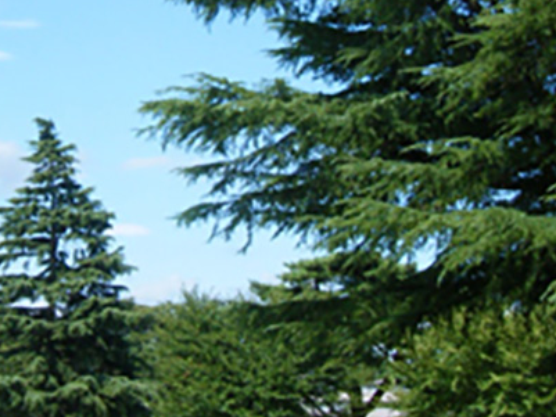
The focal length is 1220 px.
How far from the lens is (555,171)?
56.8ft

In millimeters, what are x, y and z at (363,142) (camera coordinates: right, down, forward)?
(1185, -929, 17108)

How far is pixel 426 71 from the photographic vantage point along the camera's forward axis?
15841mm

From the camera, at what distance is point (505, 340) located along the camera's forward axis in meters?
33.1

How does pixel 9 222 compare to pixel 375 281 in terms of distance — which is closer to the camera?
pixel 375 281

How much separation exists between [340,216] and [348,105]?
1.54 metres

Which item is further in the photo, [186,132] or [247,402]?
[247,402]

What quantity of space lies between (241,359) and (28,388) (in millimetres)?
13743

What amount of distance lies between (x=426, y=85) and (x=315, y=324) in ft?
14.2

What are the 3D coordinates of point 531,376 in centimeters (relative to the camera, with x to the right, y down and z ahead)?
(647, 430, 3215)

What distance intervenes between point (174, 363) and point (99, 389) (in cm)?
675

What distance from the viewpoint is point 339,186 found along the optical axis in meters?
17.7

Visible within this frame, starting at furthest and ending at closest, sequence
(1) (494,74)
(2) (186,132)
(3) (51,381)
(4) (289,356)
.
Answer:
(3) (51,381)
(4) (289,356)
(2) (186,132)
(1) (494,74)

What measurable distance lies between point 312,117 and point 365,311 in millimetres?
3348

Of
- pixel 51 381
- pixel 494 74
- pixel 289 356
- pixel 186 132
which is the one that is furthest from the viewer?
pixel 51 381

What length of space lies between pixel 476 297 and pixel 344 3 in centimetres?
475

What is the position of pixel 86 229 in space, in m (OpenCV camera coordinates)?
(-7.66, 0.84, 48.32)

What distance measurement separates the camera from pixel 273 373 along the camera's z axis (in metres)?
35.3

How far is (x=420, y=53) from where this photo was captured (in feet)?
56.7

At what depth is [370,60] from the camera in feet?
56.9

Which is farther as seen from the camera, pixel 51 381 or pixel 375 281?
pixel 51 381

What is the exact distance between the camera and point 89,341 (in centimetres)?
4777

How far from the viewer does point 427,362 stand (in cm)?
3260
